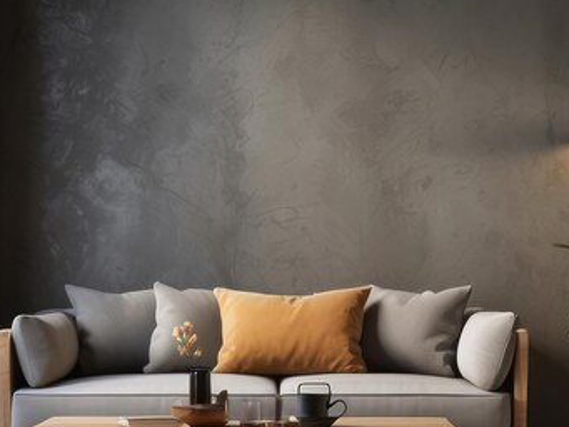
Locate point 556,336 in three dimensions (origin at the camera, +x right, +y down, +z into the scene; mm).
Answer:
(1251, 564, 5565)

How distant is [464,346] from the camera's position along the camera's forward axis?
4.97 m

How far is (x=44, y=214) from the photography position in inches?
224

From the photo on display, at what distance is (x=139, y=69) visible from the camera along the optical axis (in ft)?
18.7

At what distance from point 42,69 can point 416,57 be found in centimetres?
173

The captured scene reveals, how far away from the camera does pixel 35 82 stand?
18.8 feet

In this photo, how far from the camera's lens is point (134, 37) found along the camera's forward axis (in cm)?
572

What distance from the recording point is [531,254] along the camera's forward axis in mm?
5588

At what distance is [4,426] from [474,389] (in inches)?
72.6

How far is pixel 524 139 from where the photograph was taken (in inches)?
221

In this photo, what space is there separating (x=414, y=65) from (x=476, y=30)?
1.09 feet

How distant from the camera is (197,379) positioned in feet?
12.3

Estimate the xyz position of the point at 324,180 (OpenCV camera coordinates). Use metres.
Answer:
(0.19, -0.15, 5.65)

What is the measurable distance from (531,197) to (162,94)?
5.81 ft

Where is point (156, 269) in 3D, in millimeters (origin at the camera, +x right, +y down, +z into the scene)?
(-591, 258, 5666)

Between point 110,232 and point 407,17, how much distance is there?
1.70 m

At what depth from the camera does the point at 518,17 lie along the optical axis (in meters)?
5.65

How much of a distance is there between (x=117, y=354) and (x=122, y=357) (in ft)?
0.09
